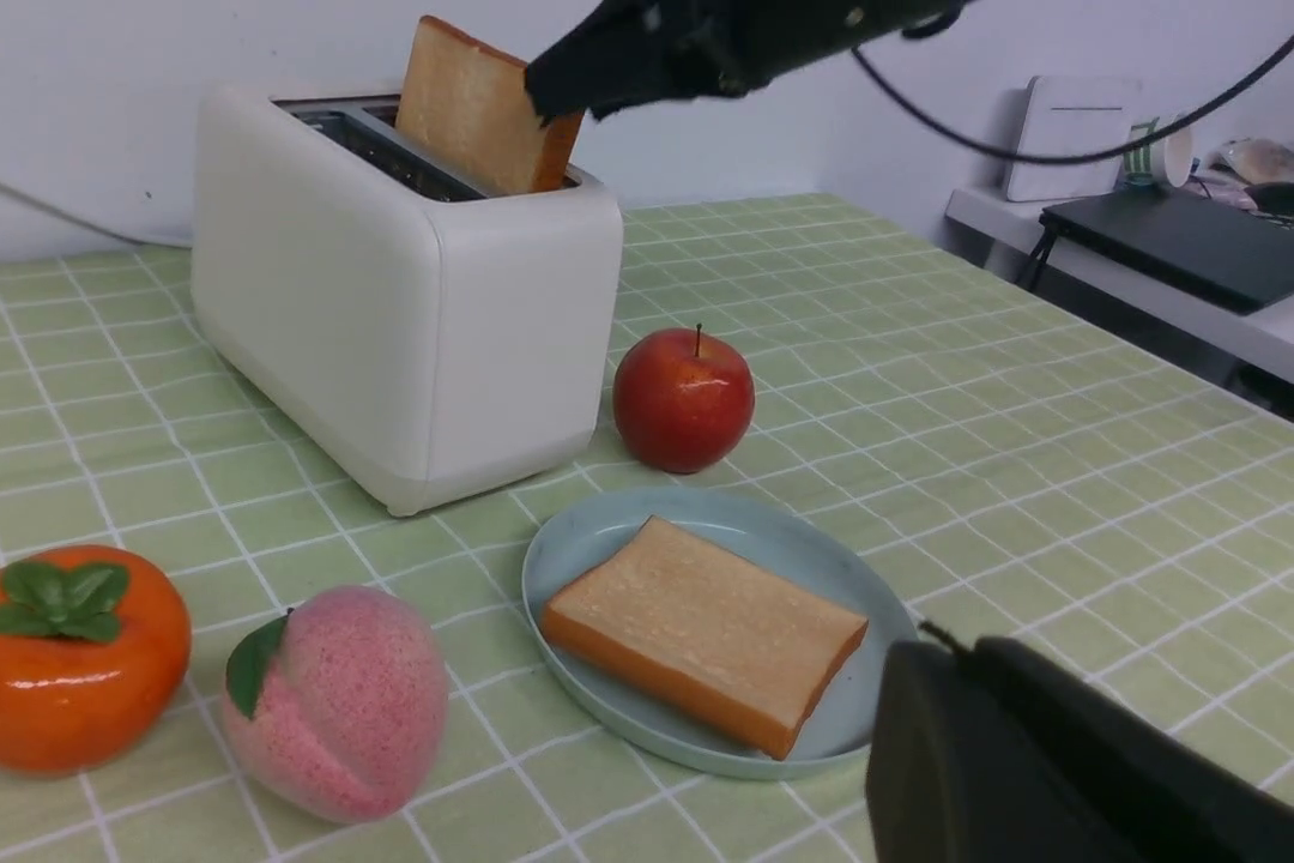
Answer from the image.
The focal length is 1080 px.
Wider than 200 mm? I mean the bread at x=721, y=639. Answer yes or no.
No
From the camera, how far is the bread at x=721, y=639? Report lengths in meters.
The depth is 0.448 m.
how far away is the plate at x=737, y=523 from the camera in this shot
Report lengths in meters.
0.567 m or so.
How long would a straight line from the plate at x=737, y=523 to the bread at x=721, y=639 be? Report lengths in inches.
approx 5.1 in
